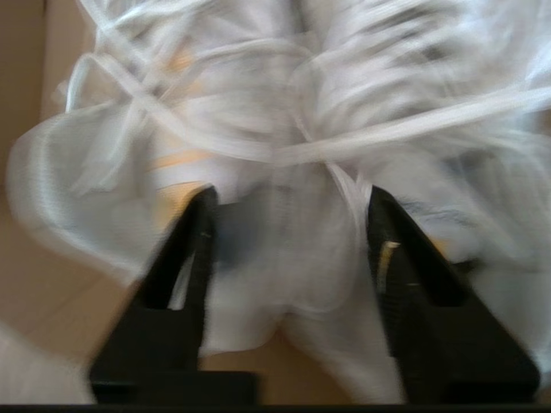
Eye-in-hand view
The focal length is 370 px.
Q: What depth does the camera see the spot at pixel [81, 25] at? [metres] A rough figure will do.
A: 0.22 m
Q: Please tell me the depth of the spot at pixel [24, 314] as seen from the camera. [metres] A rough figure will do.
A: 0.16 m
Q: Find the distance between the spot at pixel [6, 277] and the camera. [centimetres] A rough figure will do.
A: 17 cm
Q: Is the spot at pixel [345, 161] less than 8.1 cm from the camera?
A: no
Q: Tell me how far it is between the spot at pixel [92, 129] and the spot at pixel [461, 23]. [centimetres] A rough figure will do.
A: 16 cm
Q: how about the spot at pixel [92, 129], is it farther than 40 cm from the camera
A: no
